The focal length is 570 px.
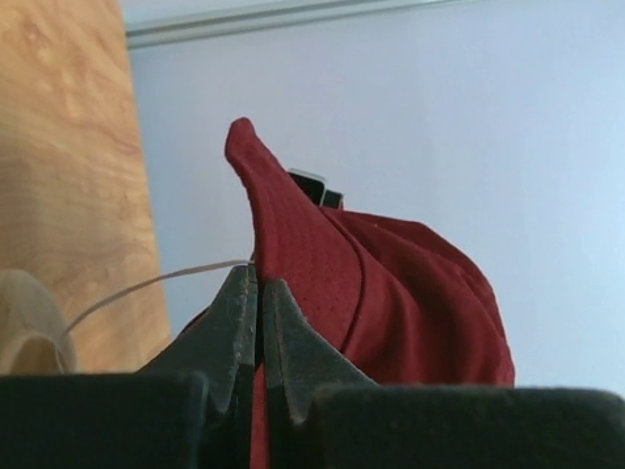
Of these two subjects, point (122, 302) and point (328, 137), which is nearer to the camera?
point (122, 302)

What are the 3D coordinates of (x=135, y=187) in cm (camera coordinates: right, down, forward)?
(-21.5, -5.7, 67.2)

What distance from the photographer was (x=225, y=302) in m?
0.118

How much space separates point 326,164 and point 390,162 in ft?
0.323

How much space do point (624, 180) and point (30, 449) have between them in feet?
3.317

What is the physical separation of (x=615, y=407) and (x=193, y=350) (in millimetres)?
66

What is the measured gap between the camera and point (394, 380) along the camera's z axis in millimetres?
185

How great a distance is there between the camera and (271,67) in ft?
2.790

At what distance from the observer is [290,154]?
2.822 ft

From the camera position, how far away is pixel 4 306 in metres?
0.243

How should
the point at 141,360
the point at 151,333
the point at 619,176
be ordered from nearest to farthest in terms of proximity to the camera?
the point at 141,360, the point at 151,333, the point at 619,176

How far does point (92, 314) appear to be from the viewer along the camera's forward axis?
437 millimetres

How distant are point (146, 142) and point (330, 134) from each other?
27.9cm

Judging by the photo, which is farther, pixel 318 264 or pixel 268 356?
pixel 318 264

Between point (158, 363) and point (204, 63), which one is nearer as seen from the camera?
point (158, 363)

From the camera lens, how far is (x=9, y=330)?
24.4cm

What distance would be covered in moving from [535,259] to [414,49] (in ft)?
1.219

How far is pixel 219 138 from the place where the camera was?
2.786 feet

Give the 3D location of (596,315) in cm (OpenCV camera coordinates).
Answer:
(43.7, 12.5, 91.6)

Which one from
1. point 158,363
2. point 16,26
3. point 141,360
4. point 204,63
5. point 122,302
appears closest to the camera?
point 158,363

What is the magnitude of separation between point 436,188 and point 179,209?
394mm

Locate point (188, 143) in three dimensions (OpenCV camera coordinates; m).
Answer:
(-0.189, -0.138, 0.845)

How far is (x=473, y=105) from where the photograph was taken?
2.894 ft
